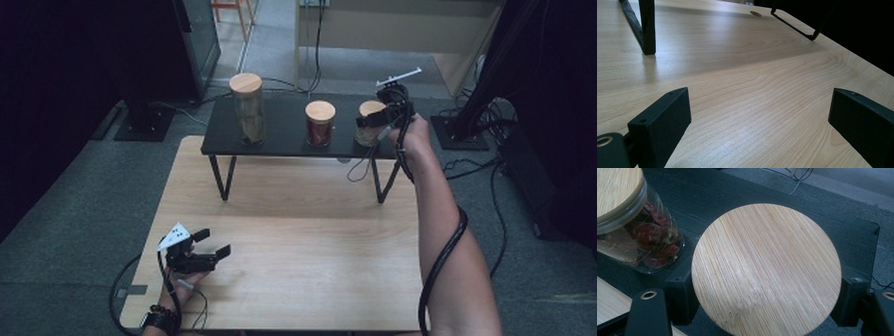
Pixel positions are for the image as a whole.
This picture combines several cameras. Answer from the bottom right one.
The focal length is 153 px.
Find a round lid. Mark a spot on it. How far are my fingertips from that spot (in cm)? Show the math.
Where the fingertips would meet: at (757, 260), depth ≈ 11.2 cm
Round lid: at (764, 259), depth ≈ 6.7 cm
Forward = object depth − fingertip depth = 6.7 − 11.2 = -4.5 cm
Right of the fingertips ≈ 0.0 cm
Down from the fingertips ≈ -0.3 cm
Total distance = √(forward² + right² + down²) = √((-4.5)² + 0.0² + (-0.3)²) = 4.5 cm
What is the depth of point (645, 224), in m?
0.108
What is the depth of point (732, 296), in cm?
6.2
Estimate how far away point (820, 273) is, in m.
0.064
